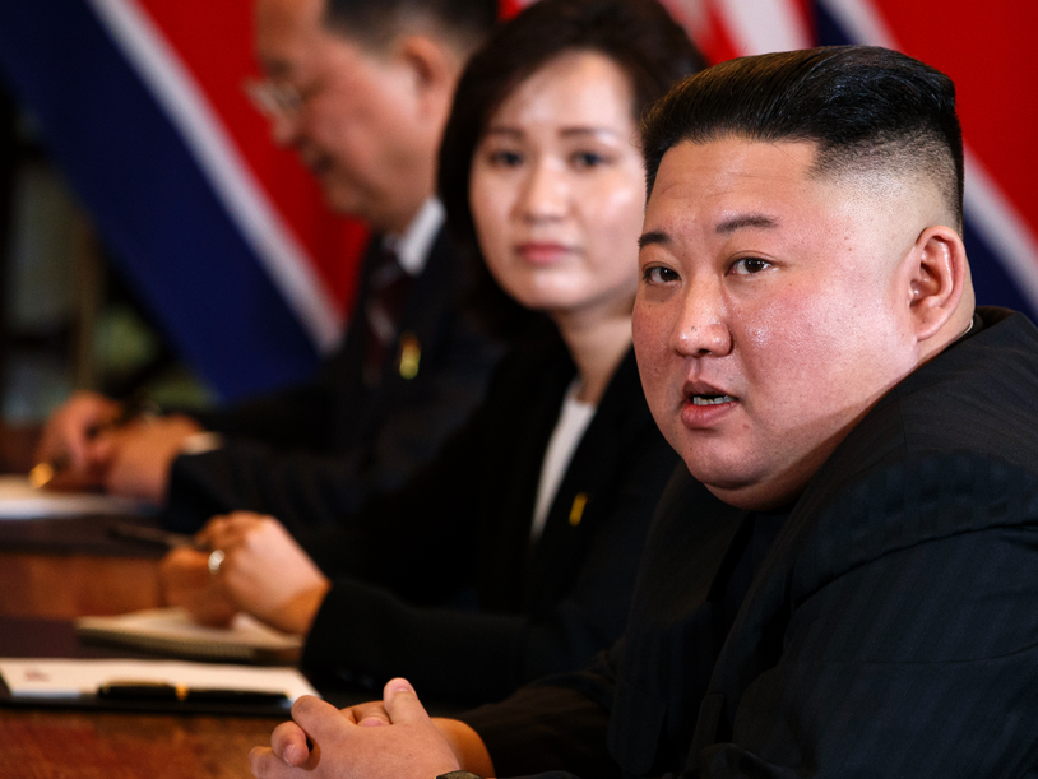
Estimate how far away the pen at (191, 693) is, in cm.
451.4
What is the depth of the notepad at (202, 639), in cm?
475.6
